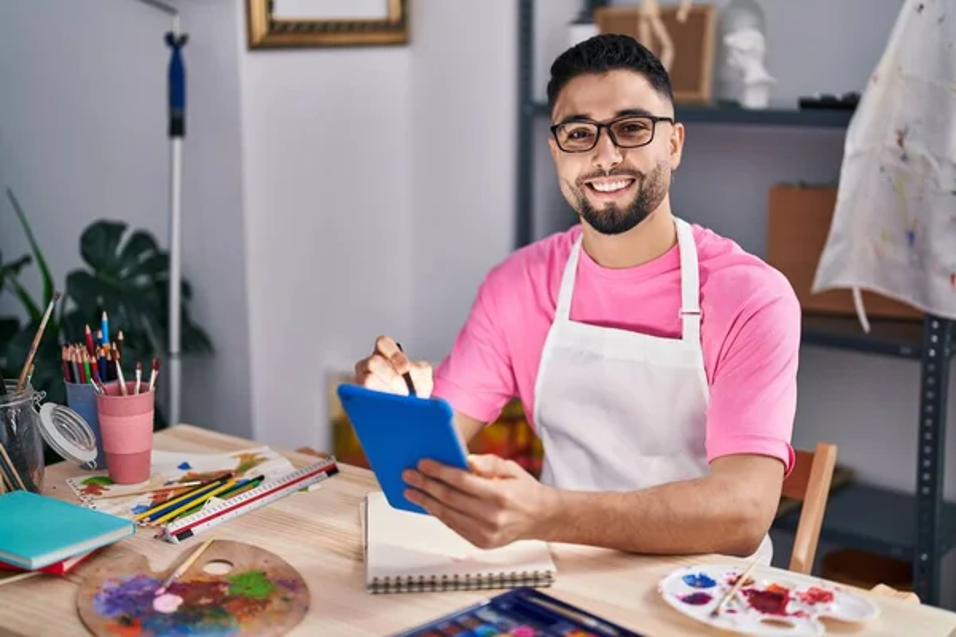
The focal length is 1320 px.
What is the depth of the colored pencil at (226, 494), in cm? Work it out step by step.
Opposite edges: (172, 518), (264, 480)
True span across the line of sight ≈ 13.4 cm
Apparent span = √((264 − 172)² + (518 − 480)²) = 100 px
Depth = focal length × true span / apparent span = 1320 × 13.4 / 100 = 176.9 cm
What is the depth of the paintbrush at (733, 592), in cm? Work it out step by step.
Opposite edges: (757, 561), (710, 617)
True span across the line of sight ≈ 8.0 cm
Apparent span = √((757 − 710)² + (617 − 561)²) = 73 px
Depth = focal length × true span / apparent span = 1320 × 8.0 / 73 = 144.7 cm
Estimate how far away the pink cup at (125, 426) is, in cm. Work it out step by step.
Opposite edges: (128, 382), (127, 484)
True span across the line of sight ≈ 14.0 cm
Apparent span = √((128 − 127)² + (484 − 382)²) = 102 px
Depth = focal length × true span / apparent span = 1320 × 14.0 / 102 = 181.2 cm
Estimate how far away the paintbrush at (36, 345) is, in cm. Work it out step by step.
Opposite edges: (56, 291), (19, 391)
True span across the line of sight ≈ 14.1 cm
Apparent span = √((56 − 19)² + (391 − 291)²) = 107 px
Depth = focal length × true span / apparent span = 1320 × 14.1 / 107 = 173.9 cm
